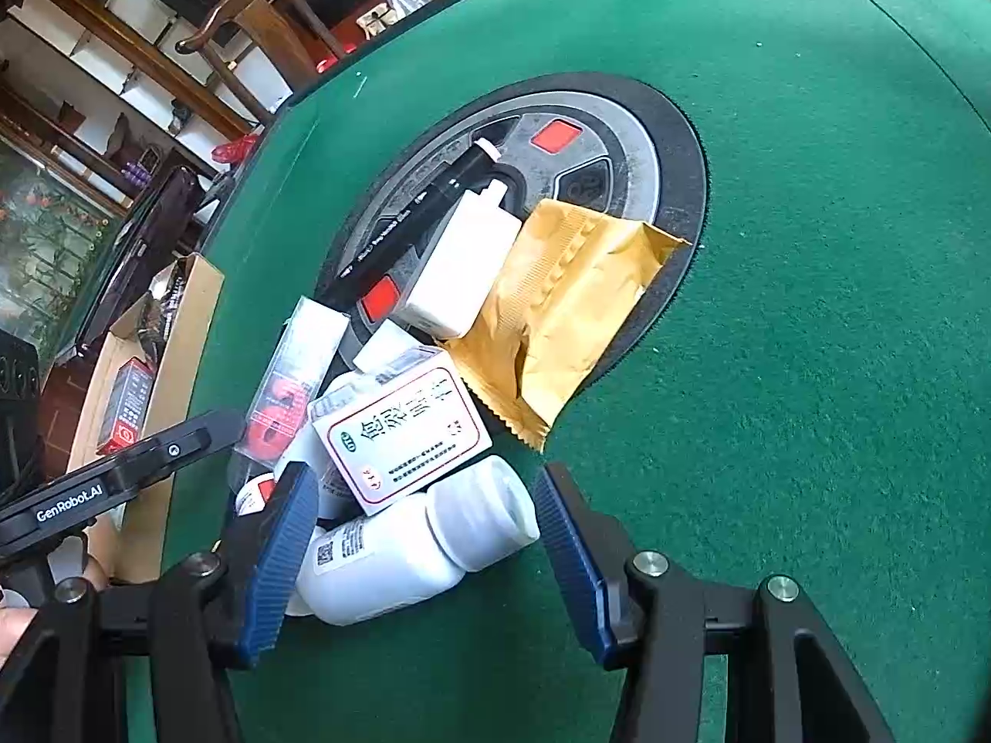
- Printing this photo line by line beginning at the top, would the white bottle at x=390, y=560 start printing later than the yellow packet at x=578, y=268?
- Yes.
- If the photo is trimmed a little at a time from the top, which of the yellow packet at x=578, y=268 or the white bottle at x=390, y=560 gets cut off first?
- The yellow packet.
